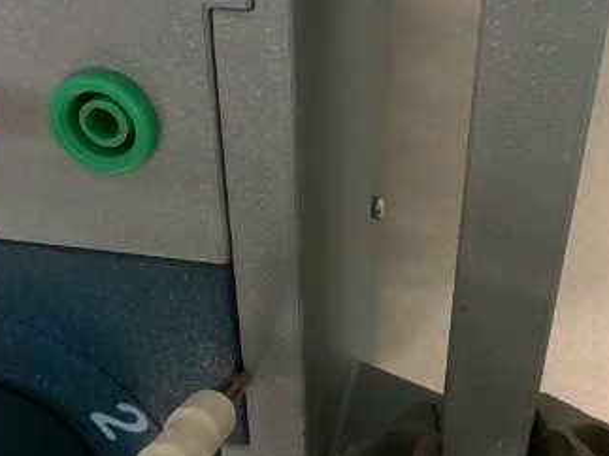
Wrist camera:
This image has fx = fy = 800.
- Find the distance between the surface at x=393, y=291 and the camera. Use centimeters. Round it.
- 22 cm
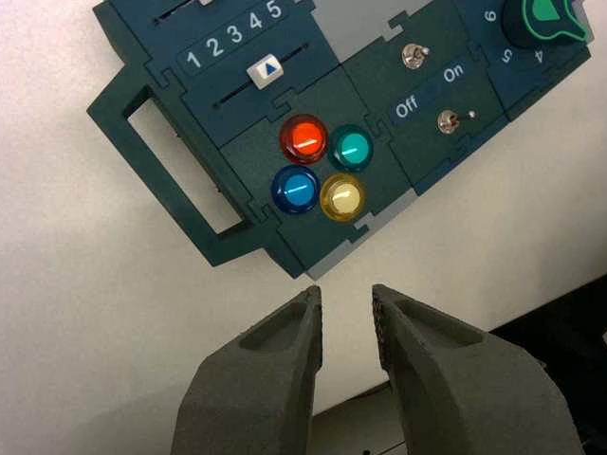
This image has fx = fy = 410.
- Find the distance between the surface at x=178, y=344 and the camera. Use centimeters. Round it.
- 35 cm
